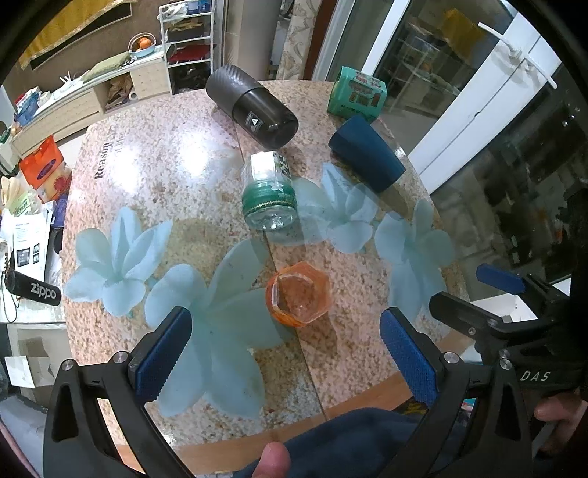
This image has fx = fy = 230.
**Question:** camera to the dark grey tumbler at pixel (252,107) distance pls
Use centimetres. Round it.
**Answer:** 28 centimetres

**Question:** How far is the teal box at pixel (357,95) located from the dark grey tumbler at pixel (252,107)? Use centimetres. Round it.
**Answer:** 19 centimetres

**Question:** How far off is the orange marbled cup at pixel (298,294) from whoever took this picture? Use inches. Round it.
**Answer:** 11 inches

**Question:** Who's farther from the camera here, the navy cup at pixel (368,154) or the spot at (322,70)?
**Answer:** The spot at (322,70)

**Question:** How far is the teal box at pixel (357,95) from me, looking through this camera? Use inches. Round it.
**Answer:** 13 inches

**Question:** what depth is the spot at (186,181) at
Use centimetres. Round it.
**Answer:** 29 centimetres

